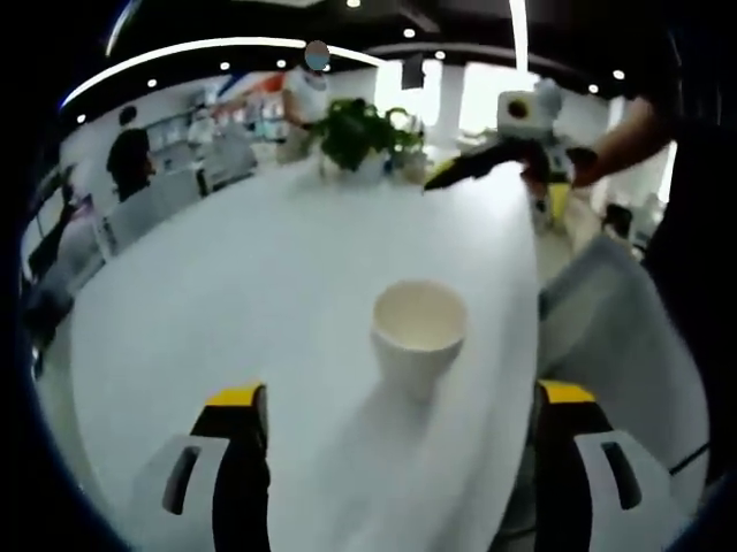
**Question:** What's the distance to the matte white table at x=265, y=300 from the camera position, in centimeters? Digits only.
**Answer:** 33.7

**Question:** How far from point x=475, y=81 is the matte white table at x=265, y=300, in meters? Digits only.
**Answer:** 5.519

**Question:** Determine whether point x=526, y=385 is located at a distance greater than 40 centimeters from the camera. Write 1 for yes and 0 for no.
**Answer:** 0

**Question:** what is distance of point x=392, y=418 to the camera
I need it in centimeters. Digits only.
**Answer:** 21.7

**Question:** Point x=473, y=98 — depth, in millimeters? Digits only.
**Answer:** 3730

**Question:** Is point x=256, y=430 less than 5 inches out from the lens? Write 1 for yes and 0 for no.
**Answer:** 1

